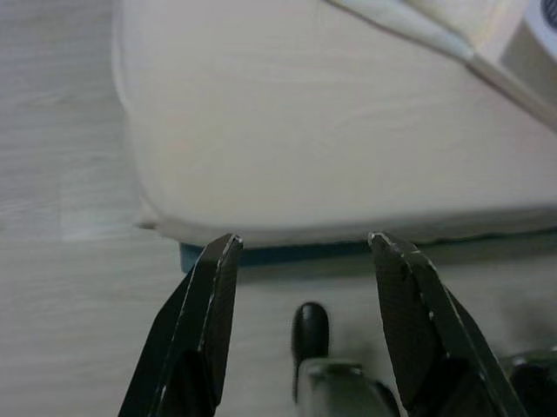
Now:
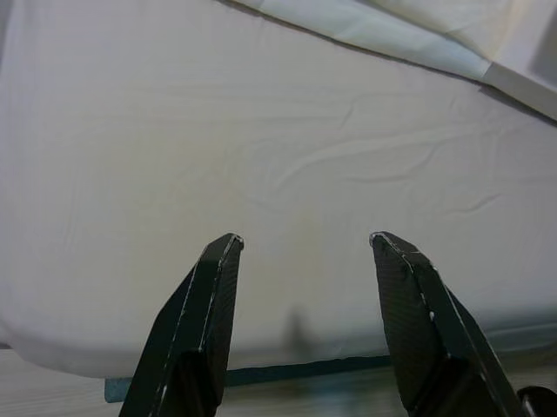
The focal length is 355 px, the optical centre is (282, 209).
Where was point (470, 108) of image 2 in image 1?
[456, 82]
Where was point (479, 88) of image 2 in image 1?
[464, 67]
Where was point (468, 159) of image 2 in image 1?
[449, 118]
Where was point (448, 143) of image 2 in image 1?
[438, 107]
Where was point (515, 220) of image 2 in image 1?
[470, 159]
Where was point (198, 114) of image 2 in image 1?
[277, 77]
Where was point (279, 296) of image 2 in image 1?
[332, 197]
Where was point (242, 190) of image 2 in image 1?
[308, 133]
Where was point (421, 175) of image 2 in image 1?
[419, 128]
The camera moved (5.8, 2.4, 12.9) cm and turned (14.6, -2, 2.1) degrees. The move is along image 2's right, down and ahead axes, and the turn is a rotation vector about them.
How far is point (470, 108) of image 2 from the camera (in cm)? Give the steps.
Same point in image 1: (456, 82)
Lens distortion: small
Without the rotation = (456, 82) rotated by (-14.6, 2, -2.1) degrees = (458, 170)
Shift in y = 170 - 108 = 62 px
Pixels from centre = 170 - 209 = -39 px
Depth = (focal length * move down - pixels from centre * move ahead) / shift = (355 * 2.4 - (-39) * 12.9) / 62 = (852 - (-503.1)) / 62 = 1355.1 / 62 = 21.9 cm
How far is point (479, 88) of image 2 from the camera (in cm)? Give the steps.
Same point in image 1: (464, 67)
Lens distortion: small
Without the rotation = (464, 67) rotated by (-14.6, 2, -2.1) degrees = (464, 156)
Shift in y = 156 - 88 = 68 px
Pixels from centre = 156 - 209 = -53 px
Depth = (focal length * move down - pixels from centre * move ahead) / shift = (355 * 2.4 - (-53) * 12.9) / 68 = (852 - (-683.7)) / 68 = 1535.7 / 68 = 22.6 cm
